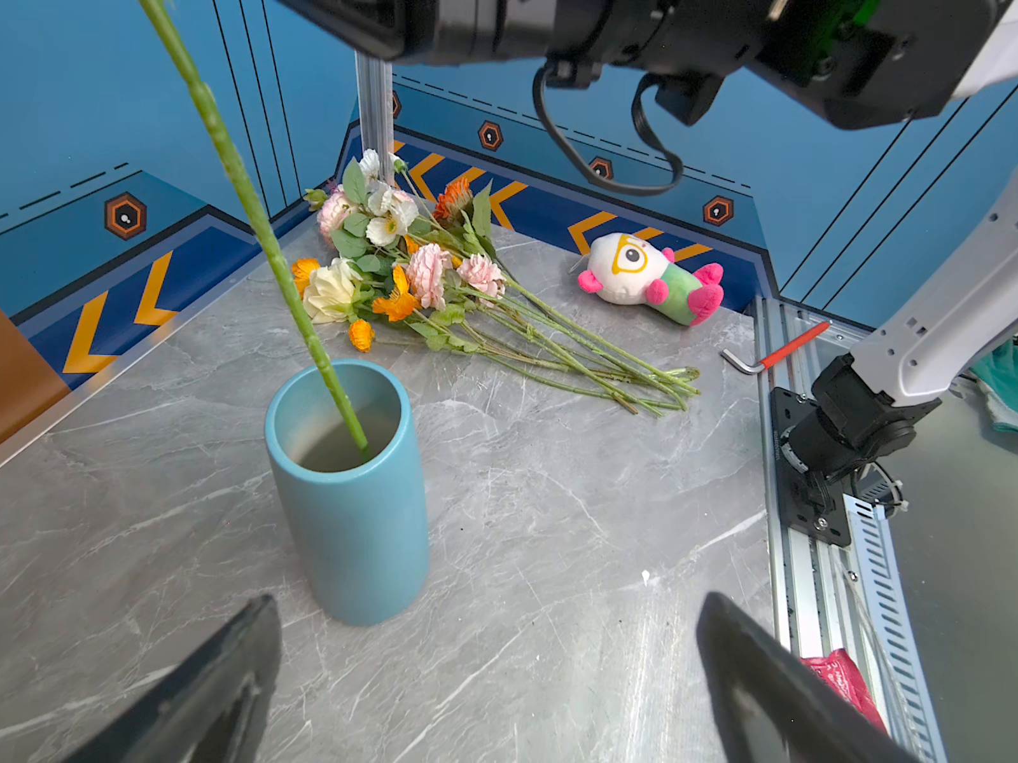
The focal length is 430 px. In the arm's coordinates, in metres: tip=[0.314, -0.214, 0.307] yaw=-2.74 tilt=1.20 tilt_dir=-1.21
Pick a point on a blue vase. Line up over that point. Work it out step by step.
Blue vase: at (355, 507)
Where the gripper would land: (439, 738)
Offset right in the image ≈ -0.054 m
Offset up in the image ≈ 0.073 m
Image right, in the arm's axes = (cos(yaw), sin(yaw)) = (cos(-2.74), sin(-2.74)) = (-0.920, -0.391)
Image up, in the arm's axes = (-sin(yaw), cos(yaw)) = (0.391, -0.920)
Move = offset right × image right + offset up × image up = -0.054 × (-0.920, -0.391) + 0.073 × (0.391, -0.920) = (0.078, -0.046) m
New position = tip + move = (0.314, -0.214) + (0.078, -0.046) = (0.392, -0.260) m
Length of the move = √(0.078² + (-0.046)²) = 0.091 m
Lined up before the move (within 0.02 m)? 0.091 ≥ 0.02, so no
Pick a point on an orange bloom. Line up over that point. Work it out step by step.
Orange bloom: at (402, 303)
Where the gripper would land: (439, 738)
Offset right in the image ≈ -0.073 m
Offset up in the image ≈ 0.372 m
Image right, in the arm's axes = (cos(yaw), sin(yaw)) = (cos(-2.74), sin(-2.74)) = (-0.920, -0.391)
Image up, in the arm's axes = (-sin(yaw), cos(yaw)) = (0.391, -0.920)
Move = offset right × image right + offset up × image up = -0.073 × (-0.920, -0.391) + 0.372 × (0.391, -0.920) = (0.213, -0.314) m
New position = tip + move = (0.314, -0.214) + (0.213, -0.314) = (0.527, -0.528) m
Length of the move = √(0.213² + (-0.314)²) = 0.379 m
Lined up before the move (within 0.02 m)? 0.379 ≥ 0.02, so no
